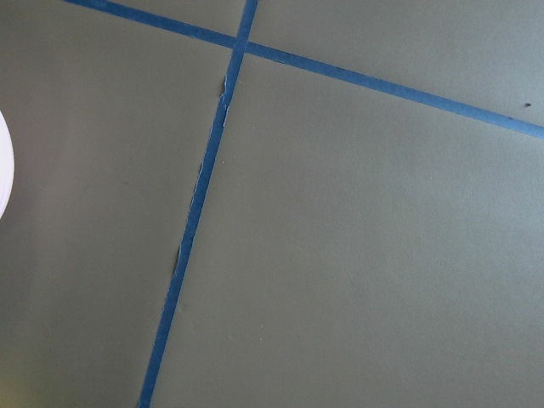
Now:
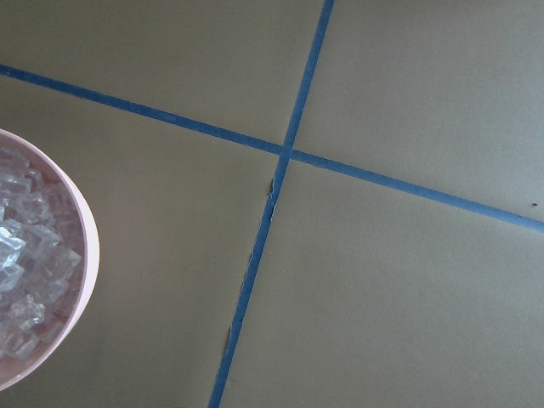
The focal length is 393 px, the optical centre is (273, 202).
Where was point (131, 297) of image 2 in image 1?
[64, 216]
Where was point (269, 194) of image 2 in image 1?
[220, 94]
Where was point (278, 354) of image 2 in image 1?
[234, 276]
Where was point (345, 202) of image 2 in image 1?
[310, 104]
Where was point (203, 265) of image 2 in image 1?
[146, 178]
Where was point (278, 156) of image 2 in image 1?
[231, 50]
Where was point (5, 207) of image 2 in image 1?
out of view
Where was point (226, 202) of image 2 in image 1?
[170, 105]
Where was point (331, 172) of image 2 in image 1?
[294, 69]
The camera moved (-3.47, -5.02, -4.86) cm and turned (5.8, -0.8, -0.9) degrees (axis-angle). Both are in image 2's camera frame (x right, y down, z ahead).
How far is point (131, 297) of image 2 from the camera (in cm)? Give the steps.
In image 1: (64, 216)
Lens distortion: small
Corrected for the turn = (64, 216) rotated by (-5.8, 0.8, 0.9) degrees = (69, 253)
Shift in x = 69 - 131 = -62 px
Pixels from centre = 69 - 273 = -204 px
Depth = (focal length * move right - pixels from centre * move ahead) / shift = (393 * (-3.47) - (-204) * (-4.86)) / (-62) = (-1363.71 - 991.44) / (-62) = -2355.15 / (-62) = 38.0 cm
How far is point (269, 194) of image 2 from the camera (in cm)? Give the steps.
In image 1: (220, 94)
Lens distortion: small
Corrected for the turn = (220, 94) rotated by (-5.8, 0.8, 0.9) degrees = (228, 135)
Shift in y = 135 - 194 = -59 px
Pixels from centre = 135 - 202 = -67 px
Depth = (focal length * move down - pixels from centre * move ahead) / shift = (393 * (-5.02) - (-67) * (-4.86)) / (-59) = (-1972.86 - 325.62) / (-59) = -2298.48 / (-59) = 39.0 cm
